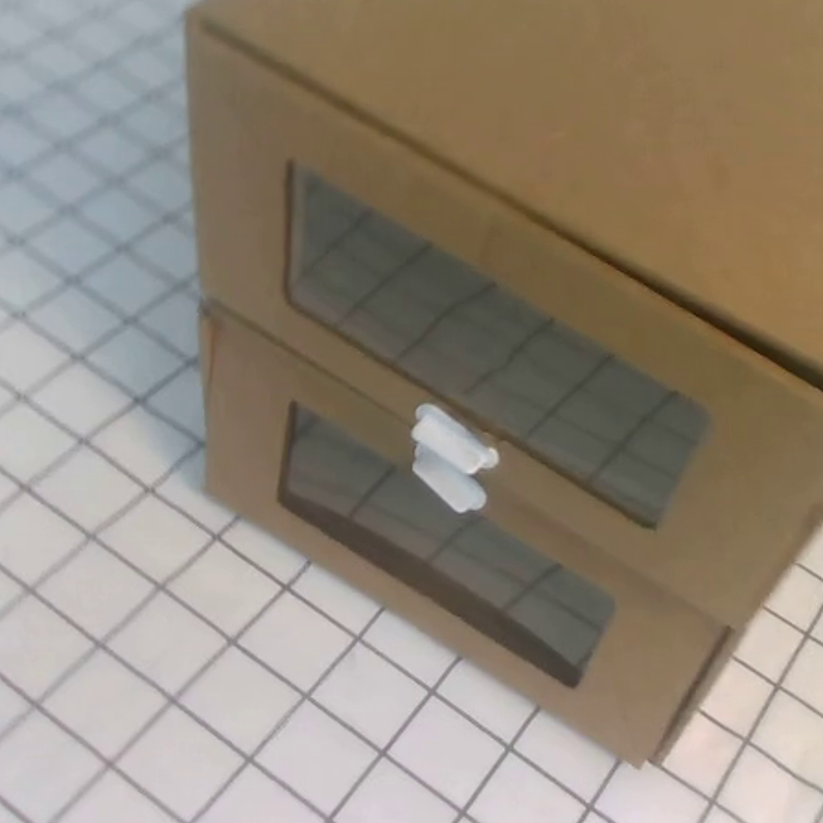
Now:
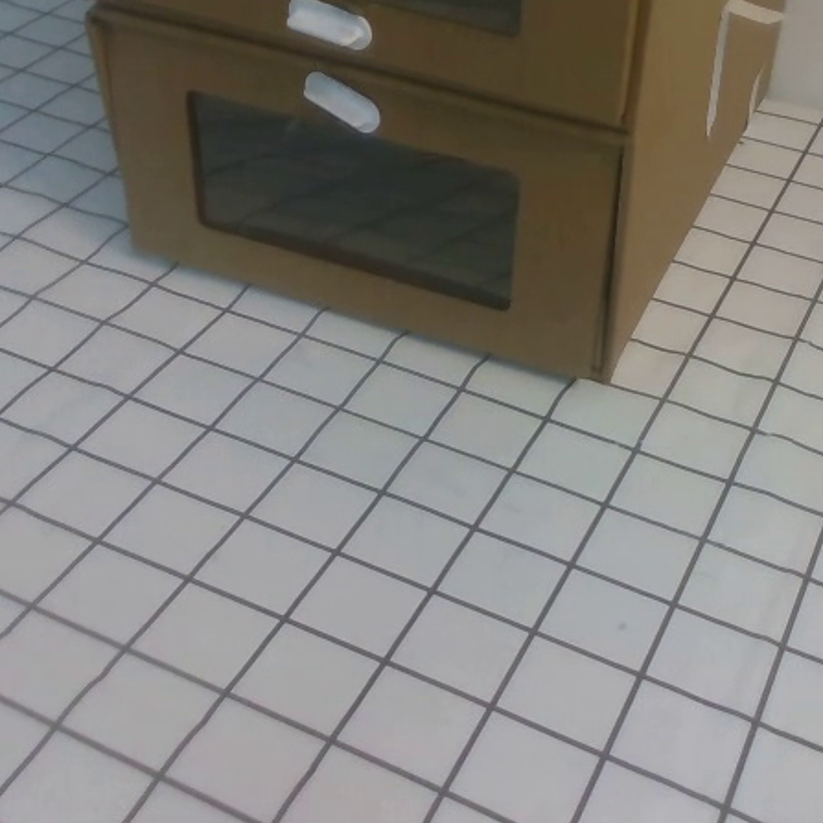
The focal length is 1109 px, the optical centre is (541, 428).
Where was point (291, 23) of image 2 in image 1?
[418, 429]
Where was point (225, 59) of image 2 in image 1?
[338, 406]
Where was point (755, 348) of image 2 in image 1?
[816, 743]
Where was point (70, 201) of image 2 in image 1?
[145, 397]
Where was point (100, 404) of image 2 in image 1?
[143, 706]
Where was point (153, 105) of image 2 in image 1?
[253, 406]
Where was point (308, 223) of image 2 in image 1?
[388, 539]
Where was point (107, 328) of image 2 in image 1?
[163, 596]
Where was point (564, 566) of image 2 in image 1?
out of view
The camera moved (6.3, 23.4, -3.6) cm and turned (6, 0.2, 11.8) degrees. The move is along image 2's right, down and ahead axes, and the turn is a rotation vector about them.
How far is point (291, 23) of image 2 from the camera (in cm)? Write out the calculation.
Same point in image 1: (418, 429)
Lens distortion: small
Corrected for the turn = (418, 429) rotated by (-6, -0.2, -11.8) degrees = (428, 571)
Disparity in y = 571 − 23 = 548 px
Pixels from centre = 571 − 428 = 143 px
Depth = (focal length × move down − pixels from centre × move ahead) / disparity = (1109 × 23.4 − 143 × (-3.6)) / 548 = (25950.6 − (-514.8)) / 548 = 26465.4 / 548 = 48.3 cm
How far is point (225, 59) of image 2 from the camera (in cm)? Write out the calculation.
Same point in image 1: (338, 406)
Lens distortion: small
Corrected for the turn = (338, 406) rotated by (-6, -0.2, -11.8) degrees = (345, 564)
Disparity in y = 564 − 59 = 505 px
Pixels from centre = 564 − 428 = 136 px
Depth = (focal length × move down − pixels from centre × move ahead) / disparity = (1109 × 23.4 − 136 × (-3.6)) / 505 = (25950.6 − (-489.6)) / 505 = 26440.2 / 505 = 52.4 cm
